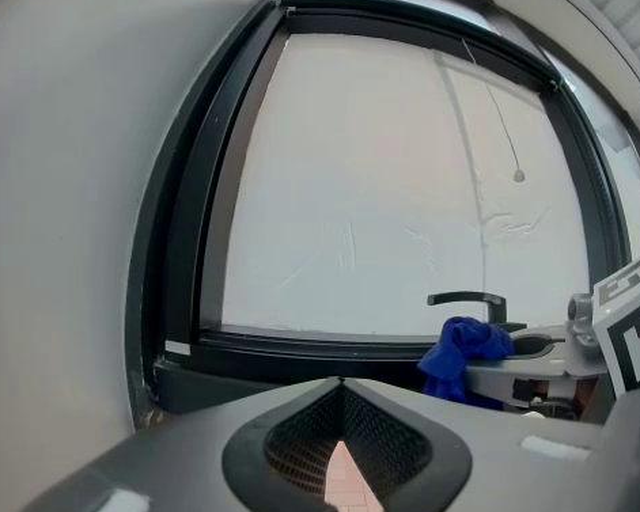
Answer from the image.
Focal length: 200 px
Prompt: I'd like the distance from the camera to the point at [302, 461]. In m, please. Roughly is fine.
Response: 0.06 meters

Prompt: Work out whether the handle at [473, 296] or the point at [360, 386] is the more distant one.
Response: The handle at [473, 296]

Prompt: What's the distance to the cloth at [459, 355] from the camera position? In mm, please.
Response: 134 millimeters

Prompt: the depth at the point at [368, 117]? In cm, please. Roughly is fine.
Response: 35 centimeters

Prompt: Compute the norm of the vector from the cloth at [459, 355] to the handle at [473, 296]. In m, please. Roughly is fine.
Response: 0.13 meters

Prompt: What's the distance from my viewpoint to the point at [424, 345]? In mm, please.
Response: 204 millimeters

